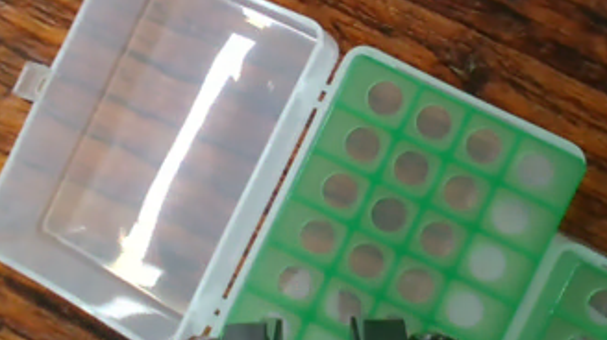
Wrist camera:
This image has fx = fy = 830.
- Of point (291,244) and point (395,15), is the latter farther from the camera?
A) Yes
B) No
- A
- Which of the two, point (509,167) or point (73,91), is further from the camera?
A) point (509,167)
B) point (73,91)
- B
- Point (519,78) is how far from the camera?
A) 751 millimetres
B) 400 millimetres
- B
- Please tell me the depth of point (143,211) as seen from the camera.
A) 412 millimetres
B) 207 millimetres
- A
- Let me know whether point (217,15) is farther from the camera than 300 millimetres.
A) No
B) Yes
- B
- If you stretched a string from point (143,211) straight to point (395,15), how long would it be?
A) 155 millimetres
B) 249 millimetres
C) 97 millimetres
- A
